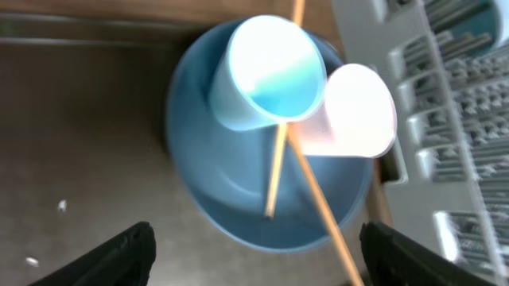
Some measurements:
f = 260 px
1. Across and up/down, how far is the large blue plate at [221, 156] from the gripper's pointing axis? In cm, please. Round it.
3 cm to the left / 4 cm down
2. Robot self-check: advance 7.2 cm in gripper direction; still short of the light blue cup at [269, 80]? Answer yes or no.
yes
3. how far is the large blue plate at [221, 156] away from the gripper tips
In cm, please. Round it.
about 15 cm
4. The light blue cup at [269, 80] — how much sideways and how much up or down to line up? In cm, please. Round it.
1 cm to the right / 2 cm up
